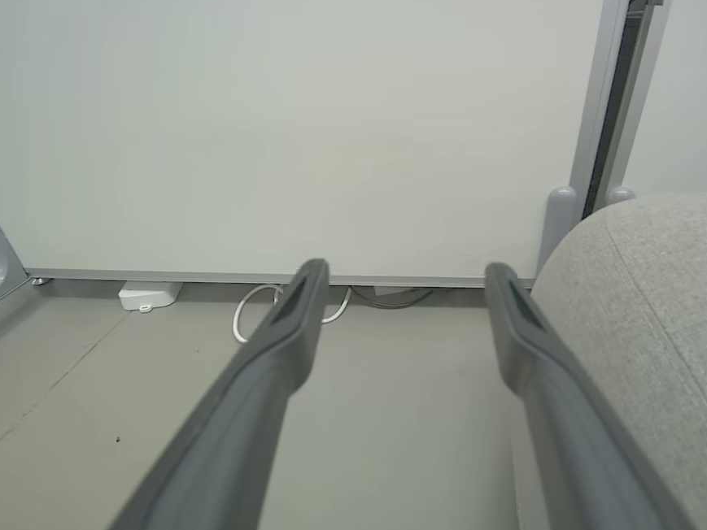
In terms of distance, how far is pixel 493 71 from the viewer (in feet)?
1.539

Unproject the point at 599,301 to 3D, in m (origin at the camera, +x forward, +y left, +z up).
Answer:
(0.218, -0.145, -0.022)

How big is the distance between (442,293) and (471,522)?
1.312ft

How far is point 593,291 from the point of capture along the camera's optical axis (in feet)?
0.750

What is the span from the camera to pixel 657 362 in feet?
0.532

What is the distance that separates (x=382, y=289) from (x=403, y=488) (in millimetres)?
356

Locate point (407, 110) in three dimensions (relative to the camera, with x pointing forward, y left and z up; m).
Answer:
(0.517, -0.070, 0.204)

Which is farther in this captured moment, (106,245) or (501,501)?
(106,245)

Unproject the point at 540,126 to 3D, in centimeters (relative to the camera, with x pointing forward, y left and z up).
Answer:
(49.3, -24.6, 18.4)

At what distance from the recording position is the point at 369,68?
1.630 ft

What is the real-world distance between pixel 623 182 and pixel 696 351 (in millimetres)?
459

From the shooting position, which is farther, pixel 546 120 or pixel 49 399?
pixel 49 399

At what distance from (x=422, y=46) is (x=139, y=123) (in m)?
0.412

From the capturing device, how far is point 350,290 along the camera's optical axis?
76.9 cm

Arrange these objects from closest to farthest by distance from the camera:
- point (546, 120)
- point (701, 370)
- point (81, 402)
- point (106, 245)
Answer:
point (701, 370) < point (546, 120) < point (81, 402) < point (106, 245)

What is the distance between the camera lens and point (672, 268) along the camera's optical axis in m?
0.194

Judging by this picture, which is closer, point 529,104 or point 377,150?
point 529,104

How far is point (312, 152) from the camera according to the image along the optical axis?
574 mm

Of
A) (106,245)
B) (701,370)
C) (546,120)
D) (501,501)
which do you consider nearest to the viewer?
(701,370)

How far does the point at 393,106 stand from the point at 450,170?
11.7cm

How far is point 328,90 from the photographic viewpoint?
52.2 cm

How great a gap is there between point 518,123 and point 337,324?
17.18 inches

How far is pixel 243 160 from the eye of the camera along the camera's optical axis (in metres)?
0.602
